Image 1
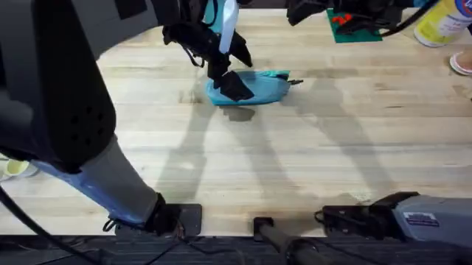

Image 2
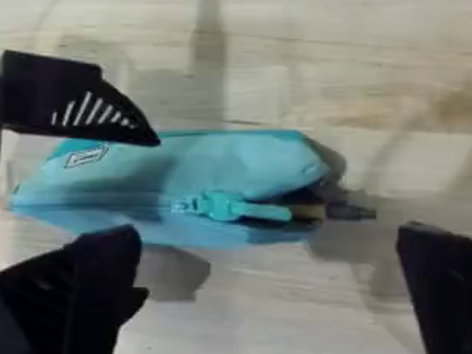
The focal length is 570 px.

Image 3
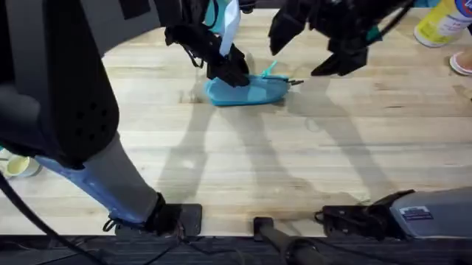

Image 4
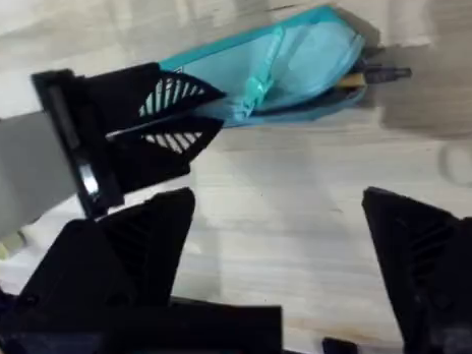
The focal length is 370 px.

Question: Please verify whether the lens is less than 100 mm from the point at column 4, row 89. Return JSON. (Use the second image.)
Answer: {"answer": false}

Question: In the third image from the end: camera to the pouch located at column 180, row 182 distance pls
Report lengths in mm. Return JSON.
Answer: {"answer_mm": 380}

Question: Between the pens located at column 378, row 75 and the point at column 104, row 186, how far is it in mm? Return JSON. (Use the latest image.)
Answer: {"answer_mm": 213}

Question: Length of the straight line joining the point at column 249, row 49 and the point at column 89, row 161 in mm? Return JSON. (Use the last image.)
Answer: {"answer_mm": 157}

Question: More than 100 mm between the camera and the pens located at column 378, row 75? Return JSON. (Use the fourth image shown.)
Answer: {"answer": true}

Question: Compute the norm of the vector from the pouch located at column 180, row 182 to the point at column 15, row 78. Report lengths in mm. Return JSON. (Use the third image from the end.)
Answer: {"answer_mm": 122}

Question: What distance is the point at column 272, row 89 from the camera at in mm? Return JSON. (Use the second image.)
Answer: {"answer_mm": 438}

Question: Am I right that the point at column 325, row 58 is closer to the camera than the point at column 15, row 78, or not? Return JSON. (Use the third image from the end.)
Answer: {"answer": false}

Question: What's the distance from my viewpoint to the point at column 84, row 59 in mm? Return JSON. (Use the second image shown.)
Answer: {"answer_mm": 489}

